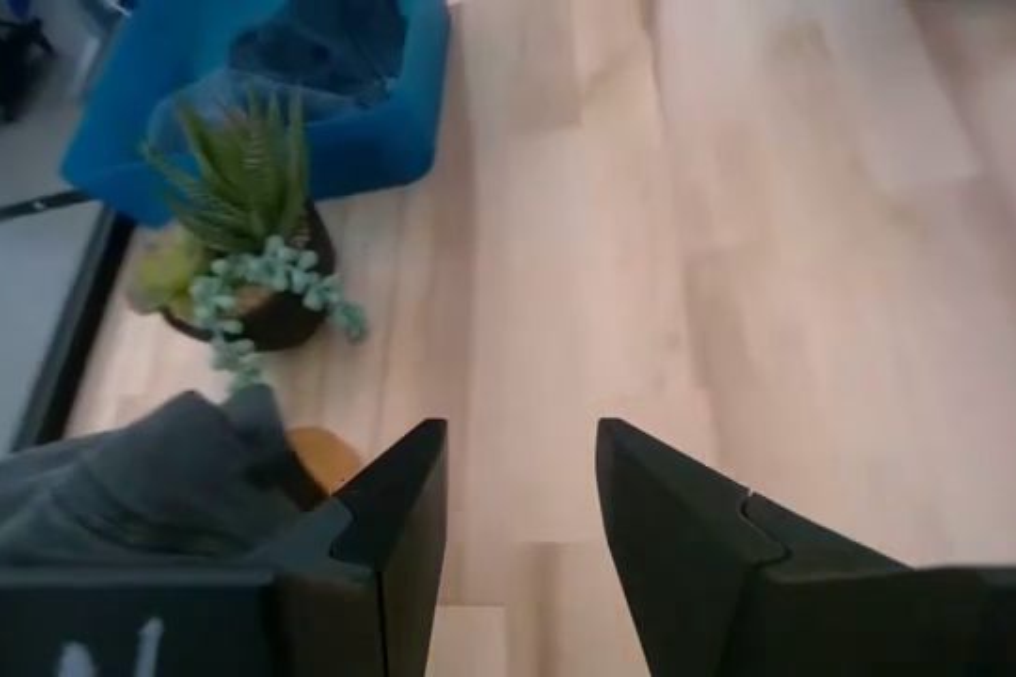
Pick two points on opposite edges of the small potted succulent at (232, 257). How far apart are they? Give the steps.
Real size ≈ 12.5 cm
Endpoints: (187, 109), (263, 355)
Size in pixels = √((263 − 187)² + (355 − 109)²) = 257 px
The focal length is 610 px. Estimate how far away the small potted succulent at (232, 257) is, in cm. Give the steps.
Depth = focal length × real size / size in pixels = 610 × 12.5 / 257 = 29.7 cm
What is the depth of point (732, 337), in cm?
28.6
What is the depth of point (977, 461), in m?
0.23
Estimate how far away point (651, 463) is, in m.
0.08
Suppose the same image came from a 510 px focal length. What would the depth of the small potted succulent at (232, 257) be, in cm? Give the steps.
Depth = focal length × real size / size in pixels = 510 × 12.5 / 257 = 24.8 cm
